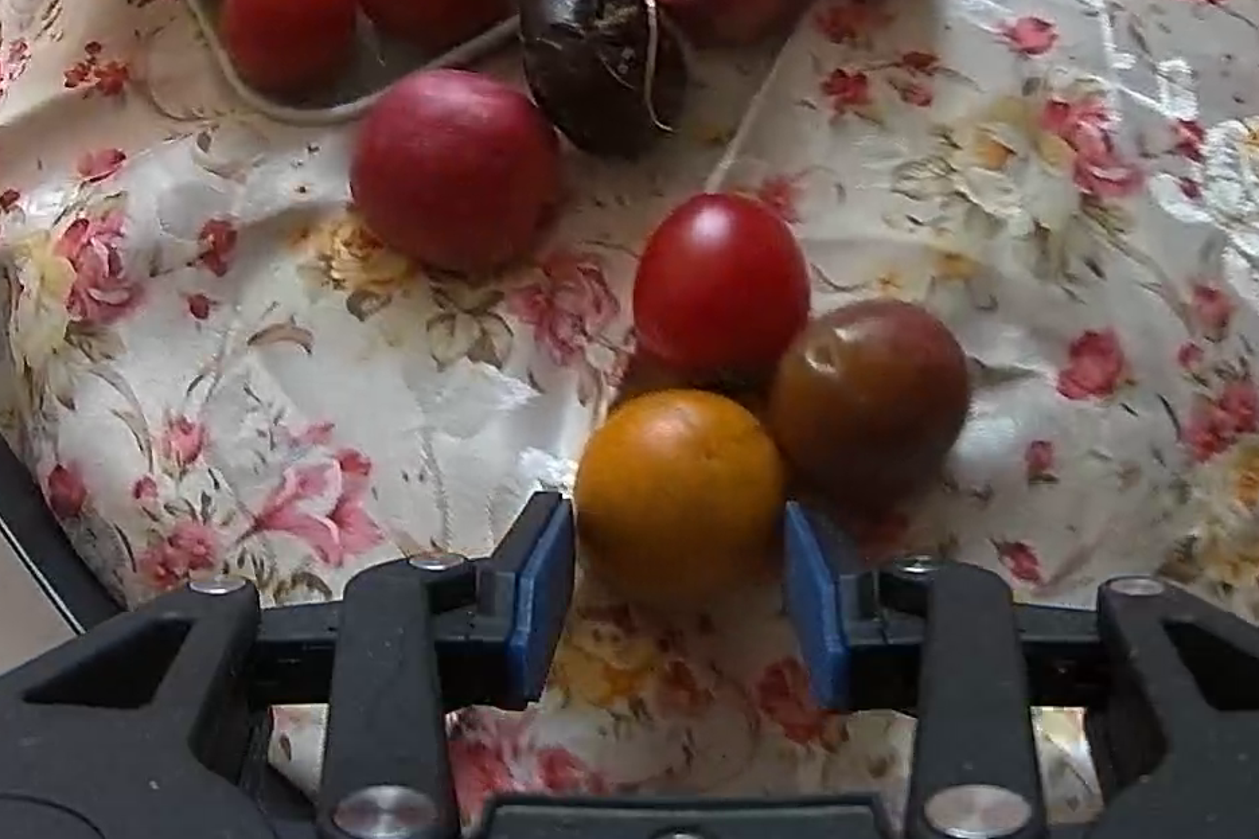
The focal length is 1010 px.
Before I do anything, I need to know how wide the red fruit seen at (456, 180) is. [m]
Approx. 0.041 m
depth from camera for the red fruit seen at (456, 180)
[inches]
Approx. 7.4 in
